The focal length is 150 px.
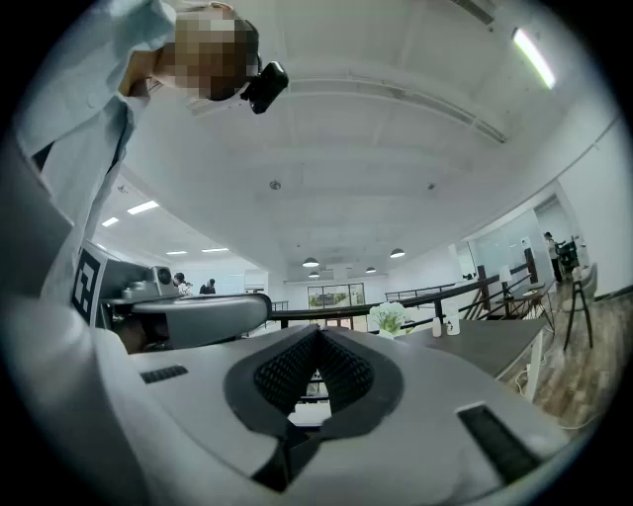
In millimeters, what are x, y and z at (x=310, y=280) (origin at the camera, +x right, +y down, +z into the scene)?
(-344, 1447, 7044)

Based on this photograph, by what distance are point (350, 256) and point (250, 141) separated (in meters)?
6.300

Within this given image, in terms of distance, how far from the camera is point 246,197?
10.667 ft

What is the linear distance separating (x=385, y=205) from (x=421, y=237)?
201.1 cm

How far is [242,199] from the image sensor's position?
3.131 metres

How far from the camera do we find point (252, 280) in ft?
18.319

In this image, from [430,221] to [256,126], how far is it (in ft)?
17.554

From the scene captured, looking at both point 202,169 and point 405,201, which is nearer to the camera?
point 202,169

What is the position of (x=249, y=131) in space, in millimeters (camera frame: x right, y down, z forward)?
(-1095, -1920, 1925)

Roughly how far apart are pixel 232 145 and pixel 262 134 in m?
0.584

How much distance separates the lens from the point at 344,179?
125.64 inches

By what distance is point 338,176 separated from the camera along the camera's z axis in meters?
3.106

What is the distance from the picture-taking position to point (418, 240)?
4.868 meters

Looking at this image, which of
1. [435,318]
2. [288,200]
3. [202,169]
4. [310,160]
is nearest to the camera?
[435,318]

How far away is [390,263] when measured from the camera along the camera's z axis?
671.6 cm

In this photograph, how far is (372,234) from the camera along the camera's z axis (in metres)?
5.772

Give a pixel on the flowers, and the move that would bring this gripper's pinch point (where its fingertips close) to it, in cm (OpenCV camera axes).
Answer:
[388,317], offset (29.1, 21.8, 42.8)

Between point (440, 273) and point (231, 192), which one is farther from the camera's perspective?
point (440, 273)
